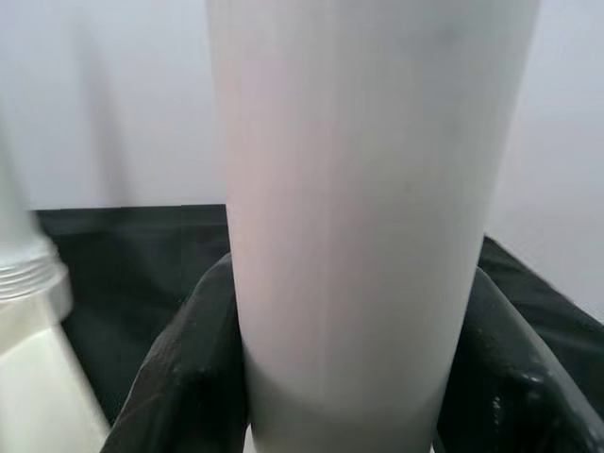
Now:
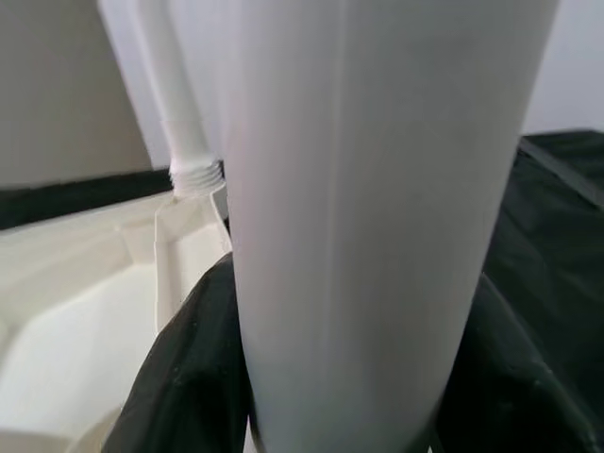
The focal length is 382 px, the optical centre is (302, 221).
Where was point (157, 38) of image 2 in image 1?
out of view
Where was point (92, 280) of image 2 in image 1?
out of view
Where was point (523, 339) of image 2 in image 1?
on the gripper
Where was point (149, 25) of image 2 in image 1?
out of view
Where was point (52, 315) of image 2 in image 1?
out of view
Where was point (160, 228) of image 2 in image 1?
out of view
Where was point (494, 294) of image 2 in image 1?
on the gripper
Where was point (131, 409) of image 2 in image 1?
on the gripper
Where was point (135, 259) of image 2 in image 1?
out of view
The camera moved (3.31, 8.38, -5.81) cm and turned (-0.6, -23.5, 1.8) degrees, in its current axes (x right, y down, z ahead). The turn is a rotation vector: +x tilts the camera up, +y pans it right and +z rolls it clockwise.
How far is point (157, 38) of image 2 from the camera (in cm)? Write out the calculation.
Match in image 1: out of view, so can't triangulate
Depth by eye: about 31.7 cm
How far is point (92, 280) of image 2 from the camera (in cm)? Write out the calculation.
Match in image 1: out of view, so can't triangulate
Depth by eye: about 29.8 cm
